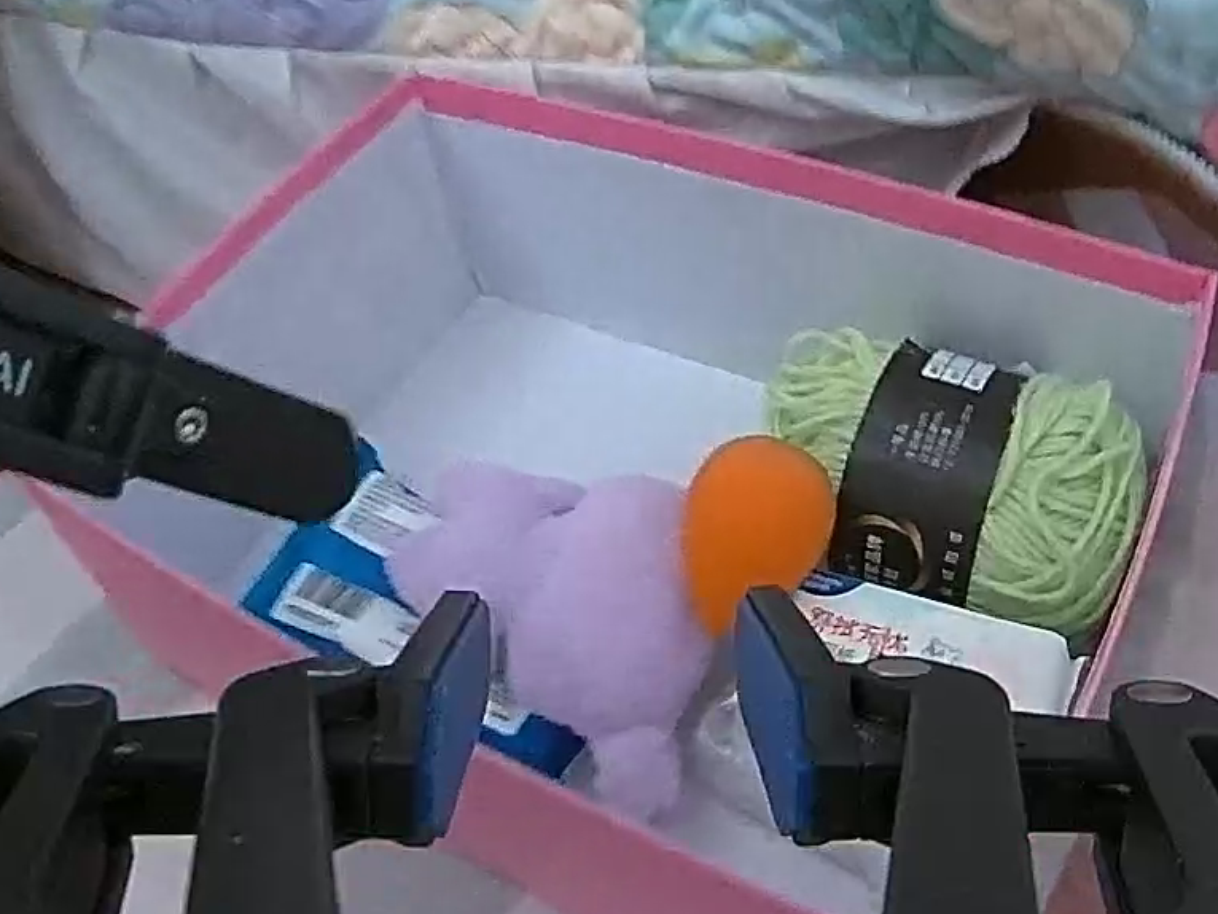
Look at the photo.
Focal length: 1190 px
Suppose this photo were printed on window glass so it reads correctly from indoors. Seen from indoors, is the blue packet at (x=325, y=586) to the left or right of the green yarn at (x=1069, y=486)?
Left.

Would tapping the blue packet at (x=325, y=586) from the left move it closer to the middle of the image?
Yes.

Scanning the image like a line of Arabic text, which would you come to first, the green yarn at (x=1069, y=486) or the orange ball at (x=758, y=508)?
The green yarn.

